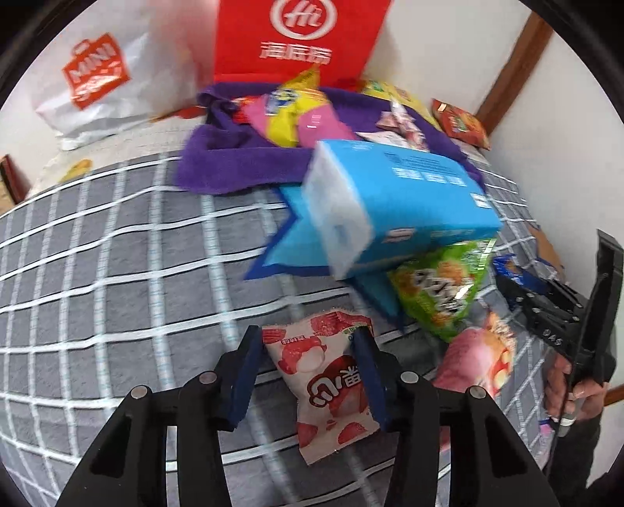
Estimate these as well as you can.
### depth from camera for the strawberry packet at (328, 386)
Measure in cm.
10.4 centimeters

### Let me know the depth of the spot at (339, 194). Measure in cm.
13.7 centimeters

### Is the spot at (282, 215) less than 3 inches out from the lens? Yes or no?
No

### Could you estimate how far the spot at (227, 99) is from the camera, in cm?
22.7 centimeters

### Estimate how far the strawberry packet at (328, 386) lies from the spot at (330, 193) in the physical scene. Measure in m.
0.113 meters

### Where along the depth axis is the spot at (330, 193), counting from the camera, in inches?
5.8 inches

